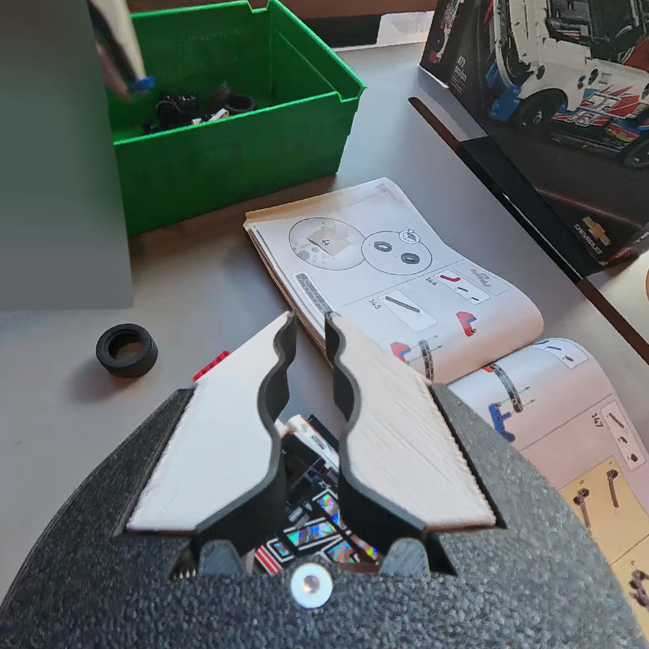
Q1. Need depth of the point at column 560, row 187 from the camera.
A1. 466 mm

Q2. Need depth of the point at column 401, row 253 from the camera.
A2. 393 mm

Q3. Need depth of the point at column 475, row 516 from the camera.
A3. 63 mm

